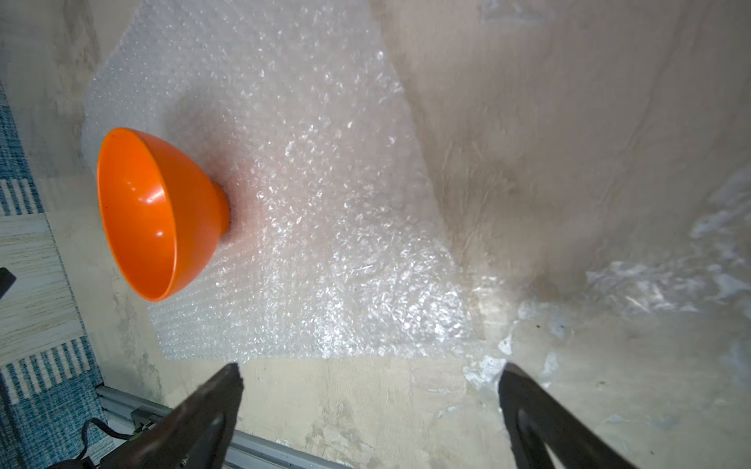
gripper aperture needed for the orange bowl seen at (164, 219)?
Roughly 4 in.
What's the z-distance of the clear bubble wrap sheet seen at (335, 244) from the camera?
Roughly 7 in.
